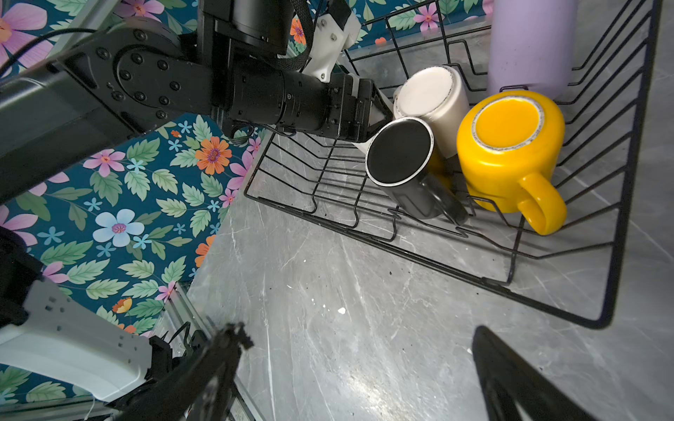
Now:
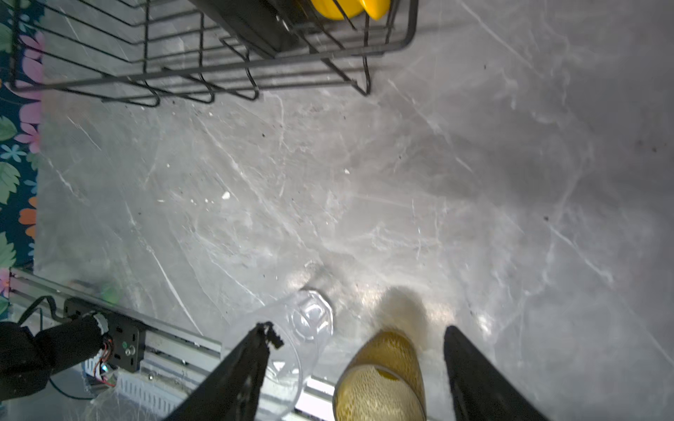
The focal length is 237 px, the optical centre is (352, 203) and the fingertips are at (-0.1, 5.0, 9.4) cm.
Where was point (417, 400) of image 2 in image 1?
out of view
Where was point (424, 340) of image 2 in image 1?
out of view
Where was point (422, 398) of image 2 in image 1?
out of view
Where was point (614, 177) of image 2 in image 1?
out of view
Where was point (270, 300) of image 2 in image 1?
out of view
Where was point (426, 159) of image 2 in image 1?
[578, 389]
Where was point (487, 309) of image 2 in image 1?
out of view
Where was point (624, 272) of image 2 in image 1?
out of view
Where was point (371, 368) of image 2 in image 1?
out of view
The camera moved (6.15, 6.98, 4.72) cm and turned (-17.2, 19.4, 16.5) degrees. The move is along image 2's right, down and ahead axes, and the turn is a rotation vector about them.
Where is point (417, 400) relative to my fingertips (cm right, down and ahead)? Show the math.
Same point in image 1: out of view, so can't triangulate
Depth ≈ 17.2 cm
Right of the camera ≈ 4.7 cm
Down from the camera ≈ 13.5 cm
From the fingertips = (right, down, depth) - fingertips = (4.7, 13.5, 17.2) - (-0.1, 5.0, 9.4) = (4.8, 8.5, 7.8) cm
Between the fingers? no
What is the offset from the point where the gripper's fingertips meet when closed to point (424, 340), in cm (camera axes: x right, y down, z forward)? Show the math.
Same point in image 1: out of view, so can't triangulate
Depth ≈ 24.5 cm
Right of the camera ≈ 7.4 cm
Down from the camera ≈ 13.3 cm
From the fingertips = (right, down, depth) - fingertips = (7.4, 13.3, 24.5) - (-0.1, 5.0, 9.4) = (7.5, 8.3, 15.1) cm
Between the fingers? no
